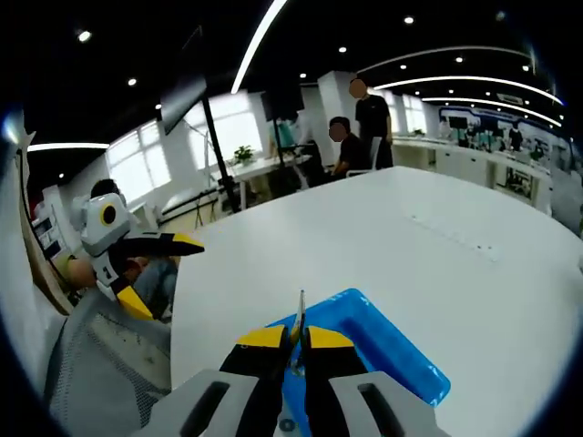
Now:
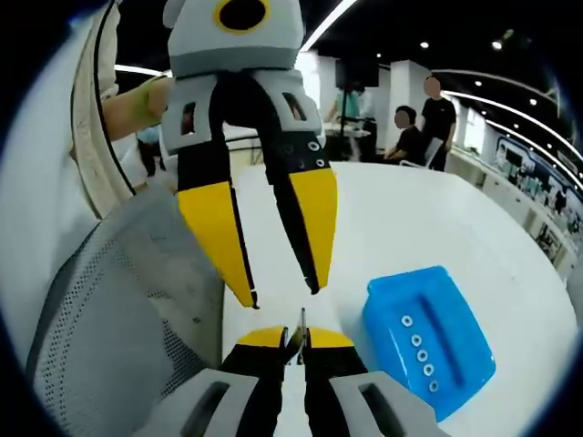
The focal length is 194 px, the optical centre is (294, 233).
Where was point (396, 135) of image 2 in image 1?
[337, 148]
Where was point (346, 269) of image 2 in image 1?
[266, 314]
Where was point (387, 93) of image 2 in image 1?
[321, 109]
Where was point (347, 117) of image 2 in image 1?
[283, 148]
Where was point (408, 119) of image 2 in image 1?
[344, 129]
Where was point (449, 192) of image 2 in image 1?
[389, 188]
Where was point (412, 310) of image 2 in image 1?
hidden
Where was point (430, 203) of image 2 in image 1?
[365, 210]
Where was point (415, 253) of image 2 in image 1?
[343, 274]
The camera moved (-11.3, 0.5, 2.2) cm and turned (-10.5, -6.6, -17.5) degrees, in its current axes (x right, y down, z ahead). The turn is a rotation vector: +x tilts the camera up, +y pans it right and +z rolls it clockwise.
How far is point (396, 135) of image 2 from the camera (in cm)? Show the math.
Match in image 1: (337, 148)
Lens distortion: too large to triangulate
Estimated depth ≈ 316.0 cm
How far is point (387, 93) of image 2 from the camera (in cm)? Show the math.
Match in image 1: (321, 109)
Lens distortion: too large to triangulate
Estimated depth ≈ 307.0 cm
